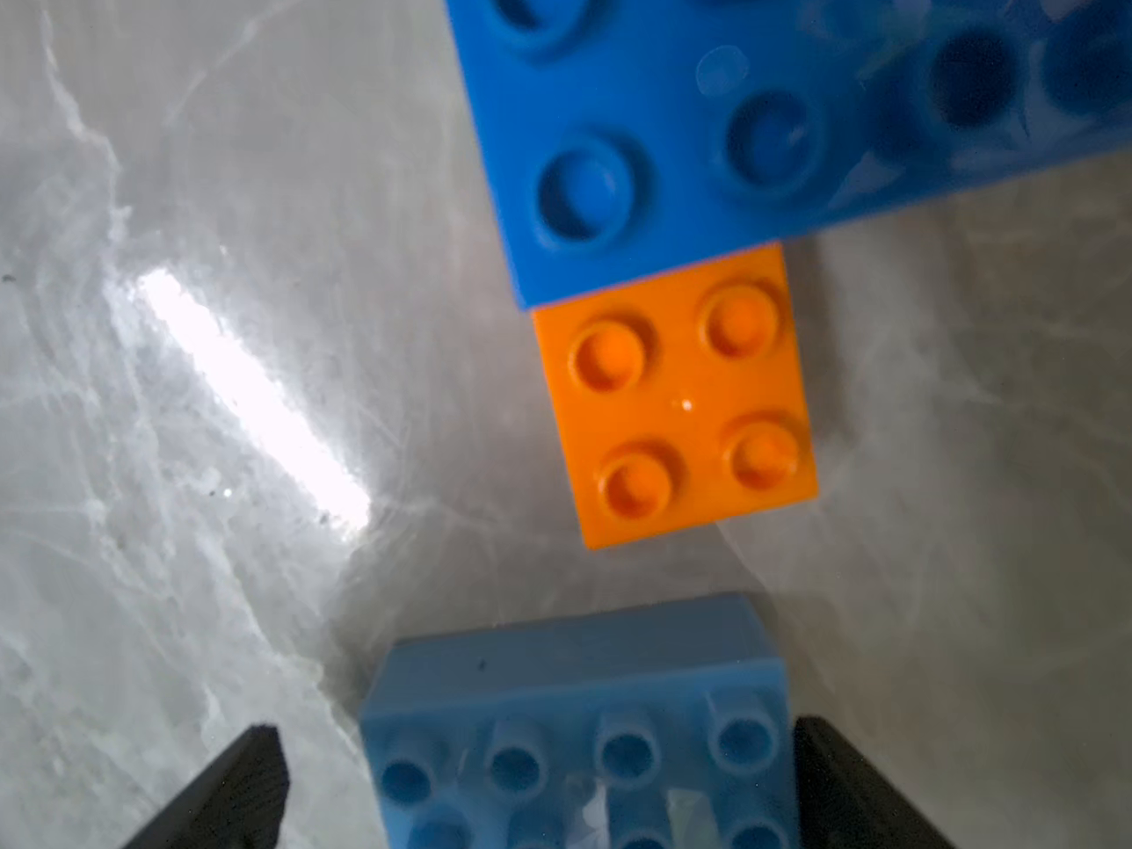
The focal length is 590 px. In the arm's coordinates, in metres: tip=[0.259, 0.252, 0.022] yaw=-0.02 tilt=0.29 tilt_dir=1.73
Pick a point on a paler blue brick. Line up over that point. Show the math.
Paler blue brick: pixel (582, 775)
Spot straight below the gripper: (525, 760)
Offset right in the picture: about 0.008 m
Offset up in the picture: about 0.003 m
Picture right, in the arm's axes = (cos(yaw), sin(yaw)) = (cos(-0.02), sin(-0.02)) = (1.000, -0.020)
Picture up, in the arm's axes = (-sin(yaw), cos(yaw)) = (0.020, 1.000)
Move = offset right * picture right + offset up * picture up = 0.008 * (1.000, -0.020) + 0.003 * (0.020, 1.000) = (0.008, 0.003) m
Target = tip + move = (0.259, 0.252) + (0.008, 0.003) = (0.267, 0.255) m
Length of the move = sqrt(0.008^2 + 0.003^2) = 0.009 m
Lined up to begin with (within 0.02 m)? 0.009 < 0.02, so yes
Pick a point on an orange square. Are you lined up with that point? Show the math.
Orange square: pixel (677, 398)
Spot straight below the gripper: (525, 760)
Offset right in the picture: about 0.020 m
Offset up in the picture: about 0.055 m
Picture right, in the arm's axes = (cos(yaw), sin(yaw)) = (cos(-0.02), sin(-0.02)) = (1.000, -0.020)
Picture up, in the arm's axes = (-sin(yaw), cos(yaw)) = (0.020, 1.000)
Move = offset right * picture right + offset up * picture up = 0.020 * (1.000, -0.020) + 0.055 * (0.020, 1.000) = (0.021, 0.055) m
Target = tip + move = (0.259, 0.252) + (0.021, 0.055) = (0.280, 0.307) m
Length of the move = sqrt(0.021^2 + 0.055^2) = 0.059 m
Lined up (within 0.02 m)? 0.059 >= 0.02, so no
